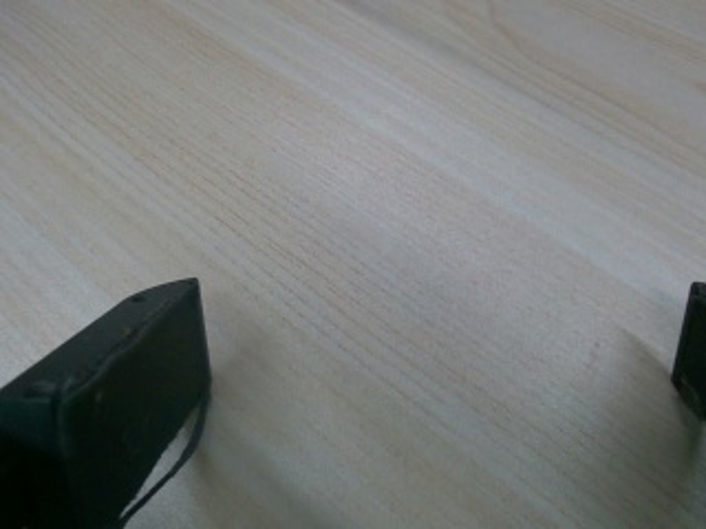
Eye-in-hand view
**I'd like the distance from the camera to the spot at (x=530, y=369).**
9.7 centimeters

**Judging by depth only, is the spot at (x=332, y=265) nearer to the viewer than the spot at (x=199, y=331)?**
No

**Looking at this photo, is the spot at (x=182, y=93) farther from the camera than the spot at (x=206, y=406)?**
Yes

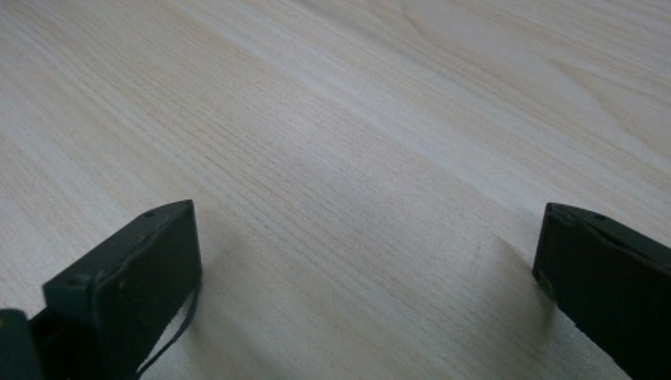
**I'd like the distance from the camera to the spot at (x=445, y=205).**
10.8 centimeters

